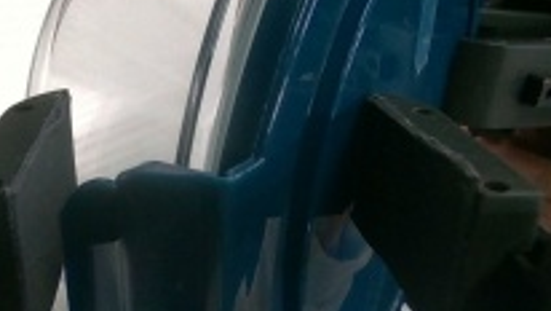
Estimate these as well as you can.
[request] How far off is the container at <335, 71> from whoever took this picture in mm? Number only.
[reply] 98
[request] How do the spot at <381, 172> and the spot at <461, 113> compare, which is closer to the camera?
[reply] spot at <381, 172>
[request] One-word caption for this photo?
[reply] Plastic
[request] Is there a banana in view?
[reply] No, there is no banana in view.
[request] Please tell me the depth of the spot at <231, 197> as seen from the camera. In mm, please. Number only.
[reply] 80
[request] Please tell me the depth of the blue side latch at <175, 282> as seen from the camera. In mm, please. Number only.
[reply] 85
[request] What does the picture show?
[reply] A close-up of a shiny blue and clear plastic object between dark gripper fingers.
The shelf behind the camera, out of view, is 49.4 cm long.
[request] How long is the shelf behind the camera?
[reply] 49.4 cm
